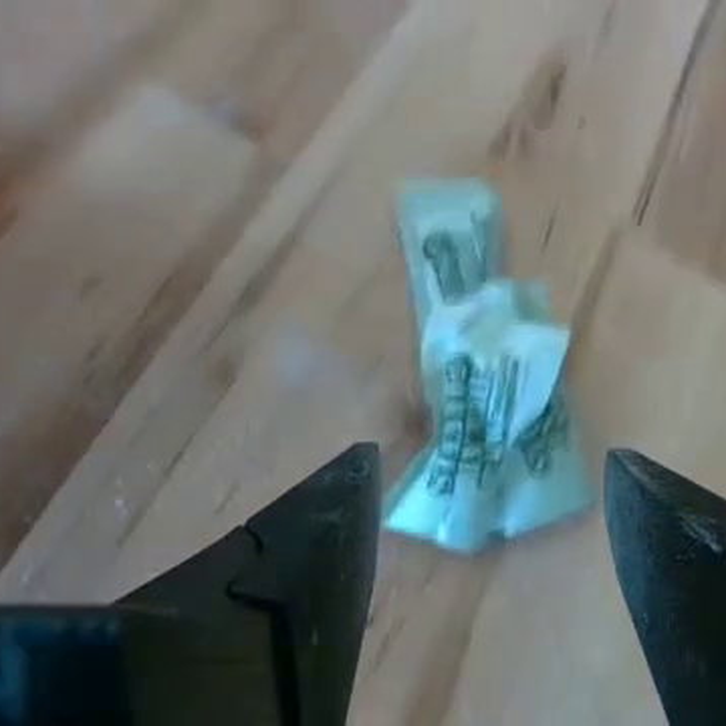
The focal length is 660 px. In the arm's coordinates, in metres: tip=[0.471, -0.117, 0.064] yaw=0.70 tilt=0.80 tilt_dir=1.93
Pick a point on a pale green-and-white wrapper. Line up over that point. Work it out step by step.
Pale green-and-white wrapper: pixel (493, 480)
Going straight down, the gripper lands at: (415, 529)
Gap right in the picture ~ 0.019 m
Gap up in the picture ~ 0.012 m
Picture right, in the arm's axes = (cos(yaw), sin(yaw)) = (cos(0.70), sin(0.70)) = (0.765, 0.644)
Picture up, in the arm's axes = (-sin(yaw), cos(yaw)) = (-0.644, 0.765)
Move = gap right * picture right + gap up * picture up = 0.019 * (0.765, 0.644) + 0.012 * (-0.644, 0.765) = (0.007, 0.021) m
New position = tip + move = (0.471, -0.117) + (0.007, 0.021) = (0.478, -0.096) m
Distance to move = sqrt(0.007**2 + 0.021**2) = 0.022 m
Lined up before moving (within 0.02 m)? 0.022 >= 0.02, so no
